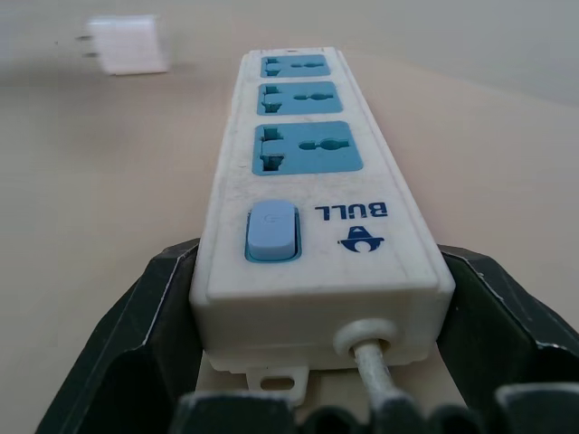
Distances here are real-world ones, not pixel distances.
Quick check: how far is point (369, 351) from point (244, 202)?
Around 1.8 inches, point to point.
From where this photo was taken, how far away is point (249, 303)?
2.8 inches.
Depth estimate for point (244, 202), please.
Close to 3.5 inches.
Which is closer to the camera if you compare point (248, 170) and point (369, 351)?
Point (369, 351) is the nearer one.
How far is point (235, 259) from me, looking through this camera?
It's roughly 3.0 inches from the lens.
Depth to point (280, 377), please.
Around 3.4 inches.
How far does the camera sit from point (313, 393)?
Around 3.7 inches.
